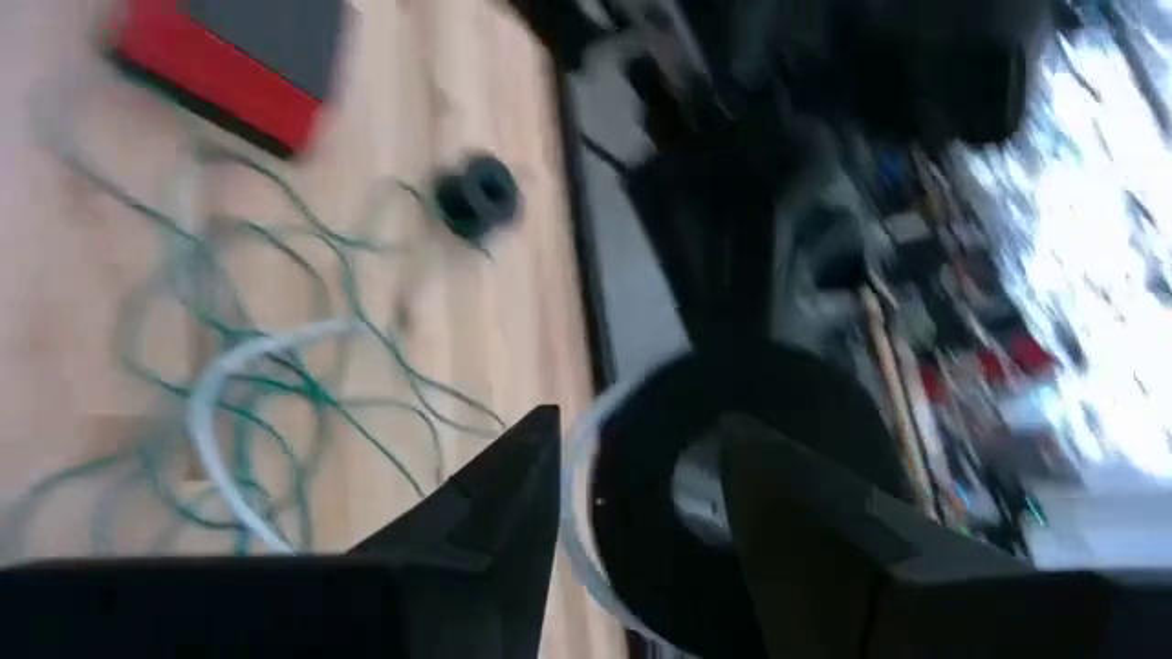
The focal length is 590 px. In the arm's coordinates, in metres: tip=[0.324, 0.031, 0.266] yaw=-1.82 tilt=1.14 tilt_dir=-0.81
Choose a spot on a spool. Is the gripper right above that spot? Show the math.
Spool: pixel (645, 462)
Where the gripper would land: (148, 569)
Gap right in the picture ≈ 0.026 m
Gap up in the picture ≈ 0.004 m
Picture right, in the arm's axes = (cos(yaw), sin(yaw)) = (cos(-1.82), sin(-1.82)) = (-0.247, -0.969)
Picture up, in the arm's axes = (-sin(yaw), cos(yaw)) = (0.969, -0.247)
Move = gap right * picture right + gap up * picture up = 0.026 * (-0.247, -0.969) + 0.004 * (0.969, -0.247) = (-0.003, -0.026) m
Goal = tip + move = (0.324, 0.031) + (-0.003, -0.026) = (0.321, 0.005) m
Distance to move = sqrt((-0.003)^2 + (-0.026)^2) = 0.026 m
Lined up (within 0.02 m)? 0.026 >= 0.02, so no
